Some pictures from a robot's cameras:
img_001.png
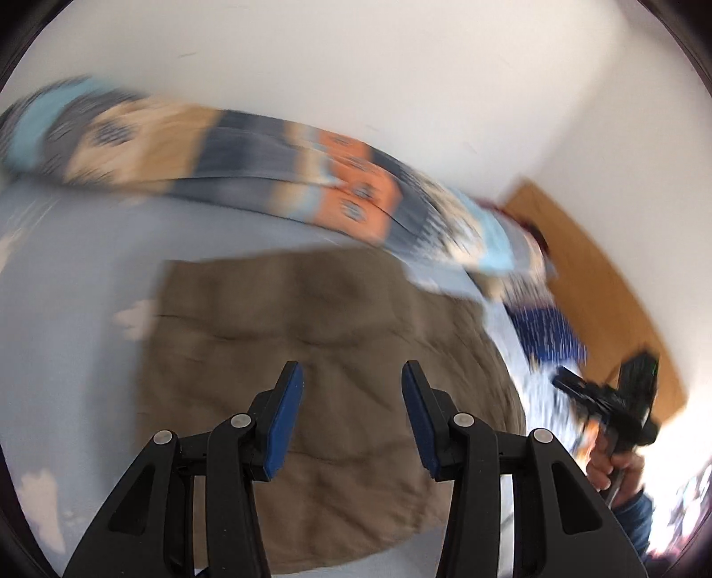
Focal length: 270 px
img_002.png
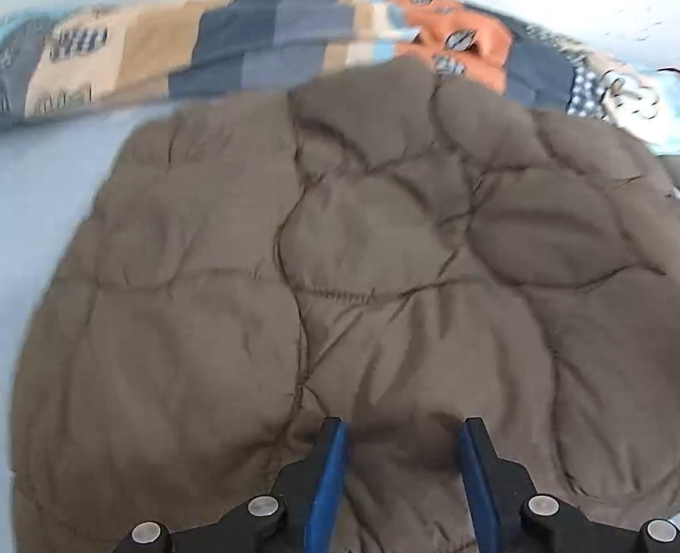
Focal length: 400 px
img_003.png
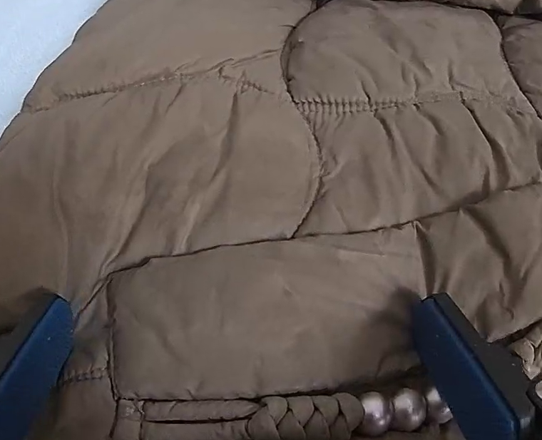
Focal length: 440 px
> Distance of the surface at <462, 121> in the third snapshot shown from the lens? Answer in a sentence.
The distance between the lens and the surface at <462, 121> in the third snapshot shown is 135 mm.
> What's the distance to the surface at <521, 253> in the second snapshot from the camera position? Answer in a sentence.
The surface at <521, 253> in the second snapshot is at a depth of 171 mm.
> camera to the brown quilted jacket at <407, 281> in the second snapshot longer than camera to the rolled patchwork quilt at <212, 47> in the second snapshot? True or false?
False.
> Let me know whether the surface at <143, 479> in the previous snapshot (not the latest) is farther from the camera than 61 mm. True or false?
True.
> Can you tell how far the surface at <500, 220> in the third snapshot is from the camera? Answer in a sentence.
Measured from the camera, the surface at <500, 220> in the third snapshot is 113 mm away.
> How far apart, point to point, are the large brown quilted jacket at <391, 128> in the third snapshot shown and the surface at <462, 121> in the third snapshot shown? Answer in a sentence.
A string stretched from the large brown quilted jacket at <391, 128> in the third snapshot shown to the surface at <462, 121> in the third snapshot shown would measure 26 mm.
